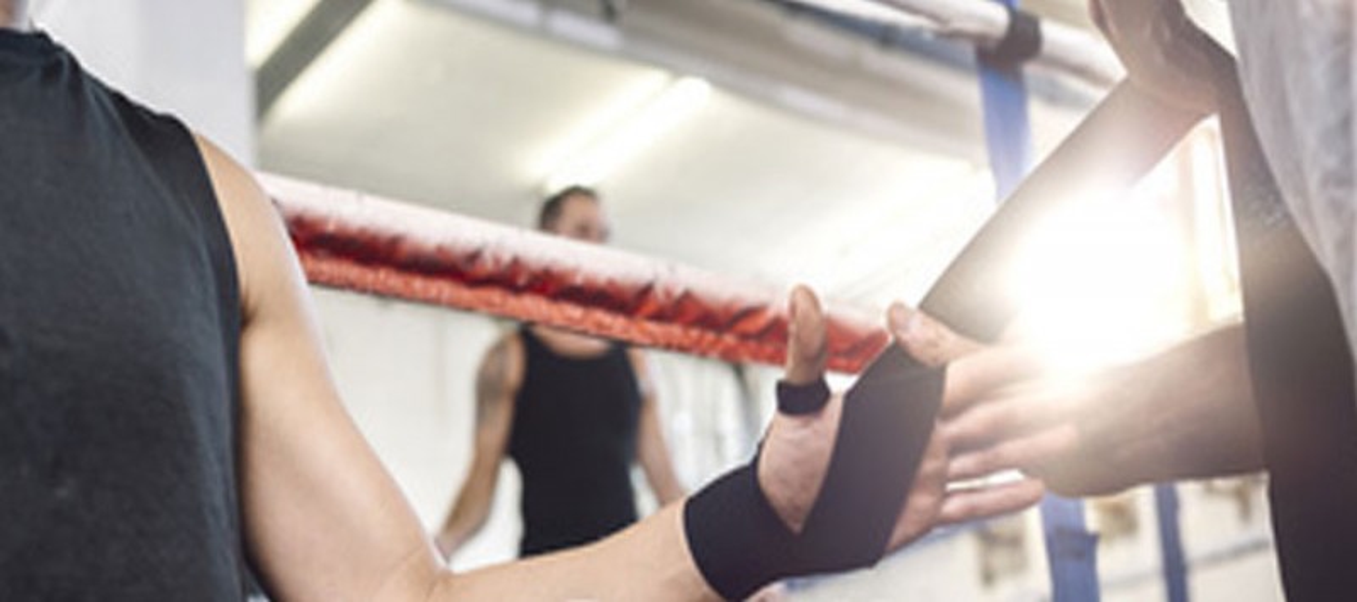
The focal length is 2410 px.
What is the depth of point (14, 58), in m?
2.782
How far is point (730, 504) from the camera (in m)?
2.627
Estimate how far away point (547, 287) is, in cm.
357.9
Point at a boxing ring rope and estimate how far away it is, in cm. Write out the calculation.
Position in the image: (550, 277)
Edges: (260, 180), (881, 348)
Apparent span = sqrt((881 - 260)^2 + (348 - 180)^2) = 643 px
Actual span ≈ 95.0 cm
Distance = focal length * actual span / apparent span = 2410 * 95.0 / 643 = 356.1 cm
